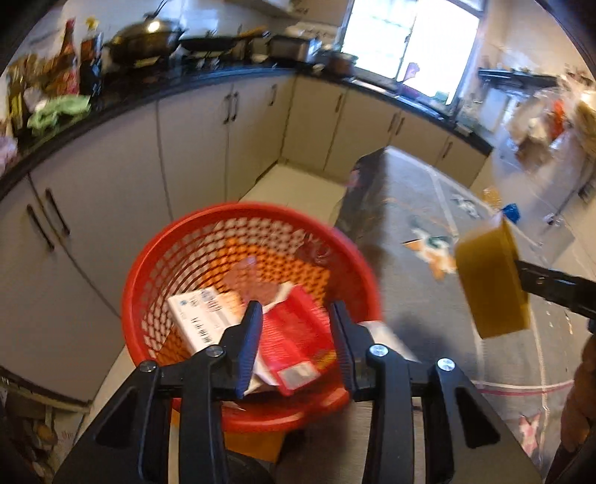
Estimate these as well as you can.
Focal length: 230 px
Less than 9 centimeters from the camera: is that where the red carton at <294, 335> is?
no

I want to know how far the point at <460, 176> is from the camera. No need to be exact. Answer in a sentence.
The z-distance from the camera to the point at <460, 176> is 125 centimeters.

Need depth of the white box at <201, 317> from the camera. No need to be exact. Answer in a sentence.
The white box at <201, 317> appears at a camera distance of 19 centimeters.

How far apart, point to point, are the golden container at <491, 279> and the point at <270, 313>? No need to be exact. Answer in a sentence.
Measured in 3D, the distance from the golden container at <491, 279> to the point at <270, 313> is 17 centimeters.

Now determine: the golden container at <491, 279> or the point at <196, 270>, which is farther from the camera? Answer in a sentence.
Ranking the golden container at <491, 279> and the point at <196, 270> by depth, the farther comes out as the point at <196, 270>.

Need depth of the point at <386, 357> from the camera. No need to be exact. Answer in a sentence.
The distance from the camera to the point at <386, 357> is 7 centimeters.

